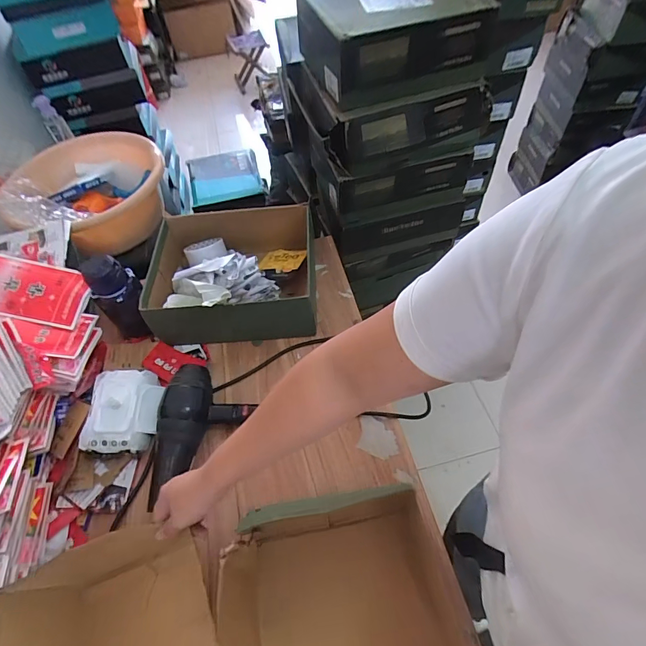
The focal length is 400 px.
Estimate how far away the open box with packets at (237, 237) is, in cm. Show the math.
Edge pixels: (143, 284), (316, 284)
True size: about 36.4 cm
Apparent size = 316 - 143 = 173 px
Depth = focal length * true size / apparent size = 400 * 36.4 / 173 = 84.2 cm
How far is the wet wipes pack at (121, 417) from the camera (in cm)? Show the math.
Edge pixels: (82, 428), (156, 428)
True size: about 13.1 cm
Apparent size = 156 - 82 = 74 px
Depth = focal length * true size / apparent size = 400 * 13.1 / 74 = 70.8 cm
